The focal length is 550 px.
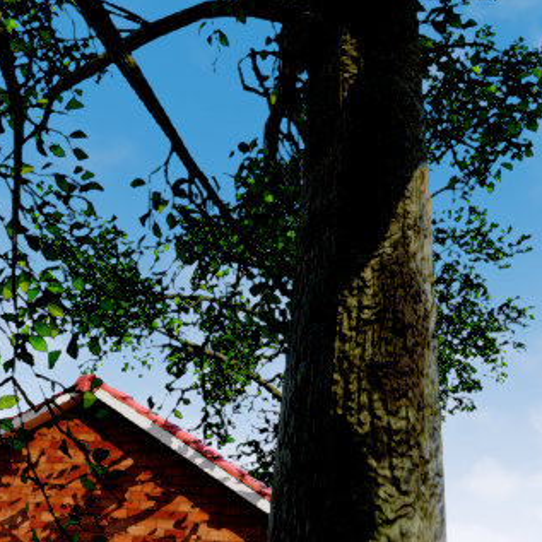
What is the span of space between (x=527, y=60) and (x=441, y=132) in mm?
867

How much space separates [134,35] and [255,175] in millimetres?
3524

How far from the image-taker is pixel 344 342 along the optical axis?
2.61m

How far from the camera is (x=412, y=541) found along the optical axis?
2.13 meters

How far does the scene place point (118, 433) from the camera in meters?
8.25

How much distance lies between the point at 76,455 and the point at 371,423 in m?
7.13

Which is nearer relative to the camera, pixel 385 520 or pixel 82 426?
pixel 385 520

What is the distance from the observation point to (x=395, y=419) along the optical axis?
2.38 meters

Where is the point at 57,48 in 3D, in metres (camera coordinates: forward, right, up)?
(8.31, -3.17, 3.22)

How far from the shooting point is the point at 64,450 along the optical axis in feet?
7.61

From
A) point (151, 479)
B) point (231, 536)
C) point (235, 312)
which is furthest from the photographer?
point (235, 312)

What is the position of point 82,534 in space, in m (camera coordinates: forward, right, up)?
(7.41, -2.75, -3.87)

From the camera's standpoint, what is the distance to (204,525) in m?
7.22

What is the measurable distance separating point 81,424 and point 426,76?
6.99 meters

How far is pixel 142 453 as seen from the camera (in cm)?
798

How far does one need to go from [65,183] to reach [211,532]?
5519mm

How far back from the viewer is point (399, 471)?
7.42 feet

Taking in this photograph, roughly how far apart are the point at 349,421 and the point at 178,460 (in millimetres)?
6103

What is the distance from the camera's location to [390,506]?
2186mm

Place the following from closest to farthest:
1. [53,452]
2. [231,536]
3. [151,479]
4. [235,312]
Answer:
1. [231,536]
2. [151,479]
3. [53,452]
4. [235,312]

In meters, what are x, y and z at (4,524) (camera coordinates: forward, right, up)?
(7.69, -4.09, -3.90)

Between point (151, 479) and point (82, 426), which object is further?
point (82, 426)
